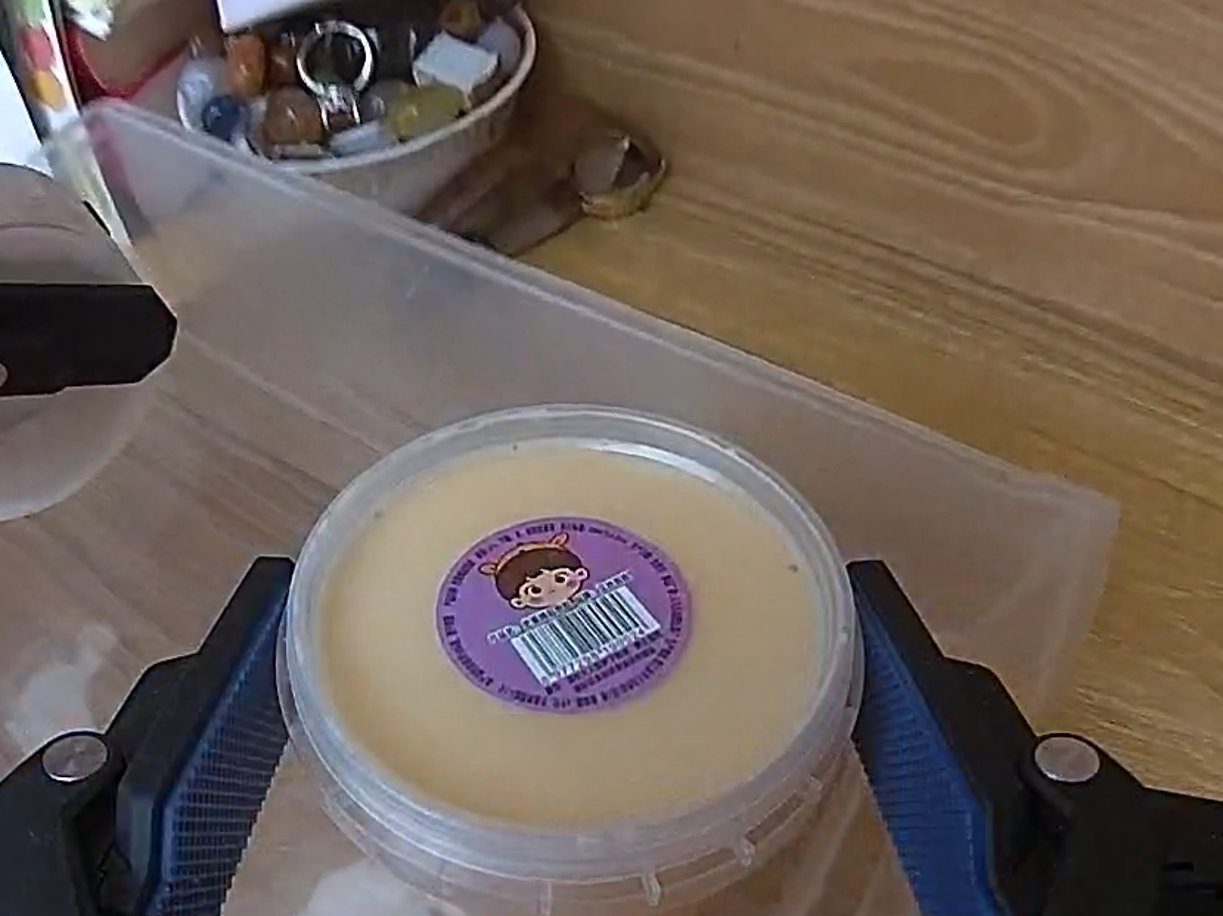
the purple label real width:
2.9 centimeters
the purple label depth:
10.1 centimeters
